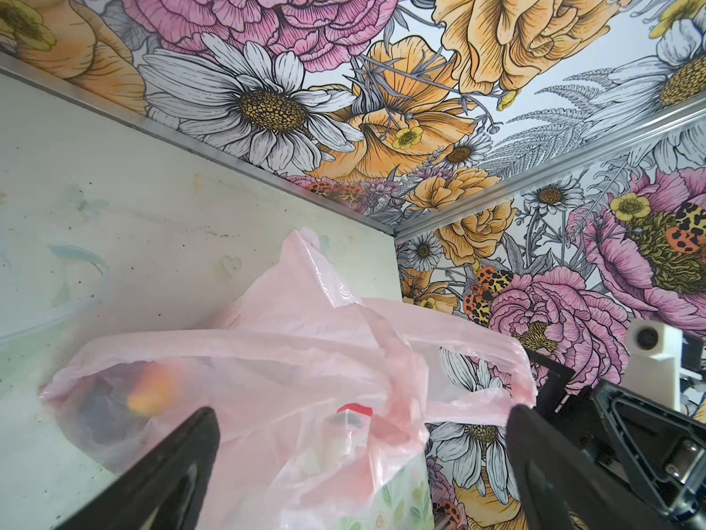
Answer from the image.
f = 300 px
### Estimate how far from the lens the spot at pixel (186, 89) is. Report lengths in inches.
About 17.4 in.

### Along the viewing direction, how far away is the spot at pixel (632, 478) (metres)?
About 0.209 m.

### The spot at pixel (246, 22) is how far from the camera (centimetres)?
About 36.4 cm.

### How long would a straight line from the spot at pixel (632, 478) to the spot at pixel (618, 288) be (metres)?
About 0.545 m.

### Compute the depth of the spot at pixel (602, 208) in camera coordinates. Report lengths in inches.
About 25.2 in.

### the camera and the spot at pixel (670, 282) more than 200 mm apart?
Yes.

